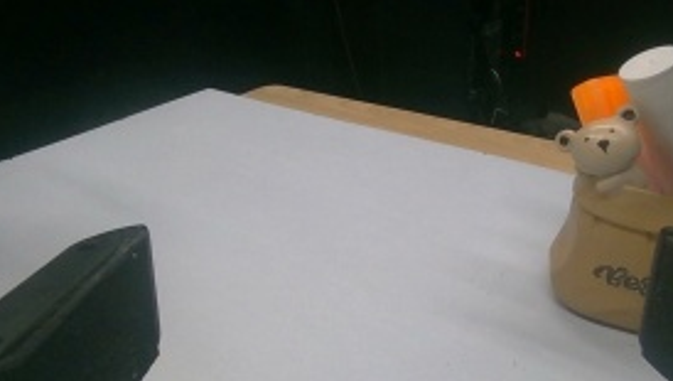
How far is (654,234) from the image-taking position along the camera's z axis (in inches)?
8.95

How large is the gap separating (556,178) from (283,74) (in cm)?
121.6

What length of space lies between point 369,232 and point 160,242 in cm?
14.7

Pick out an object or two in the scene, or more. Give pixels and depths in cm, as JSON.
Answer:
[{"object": "white cylinder", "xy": [657, 104], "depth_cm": 22.2}, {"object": "orange marker", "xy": [595, 99], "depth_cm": 25.6}]

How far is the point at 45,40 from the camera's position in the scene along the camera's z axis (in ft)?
2.866

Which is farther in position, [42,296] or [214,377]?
[214,377]

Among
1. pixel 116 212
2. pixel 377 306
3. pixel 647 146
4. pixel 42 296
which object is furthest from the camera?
pixel 116 212

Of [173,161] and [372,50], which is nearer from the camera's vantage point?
[173,161]

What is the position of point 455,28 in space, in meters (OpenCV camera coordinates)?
(0.339, -0.460, 1.536)

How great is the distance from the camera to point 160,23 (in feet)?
3.641

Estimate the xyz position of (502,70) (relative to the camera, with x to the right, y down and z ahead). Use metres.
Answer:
(0.618, -0.447, 2.005)

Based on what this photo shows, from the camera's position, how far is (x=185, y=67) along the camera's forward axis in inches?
46.48

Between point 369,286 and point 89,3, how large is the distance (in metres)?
0.878

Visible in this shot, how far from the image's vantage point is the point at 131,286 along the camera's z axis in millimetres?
82

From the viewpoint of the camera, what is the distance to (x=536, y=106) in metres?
2.110

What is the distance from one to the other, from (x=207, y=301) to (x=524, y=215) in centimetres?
21.6

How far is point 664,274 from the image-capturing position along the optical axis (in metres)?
0.078

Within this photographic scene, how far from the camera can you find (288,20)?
59.35 inches
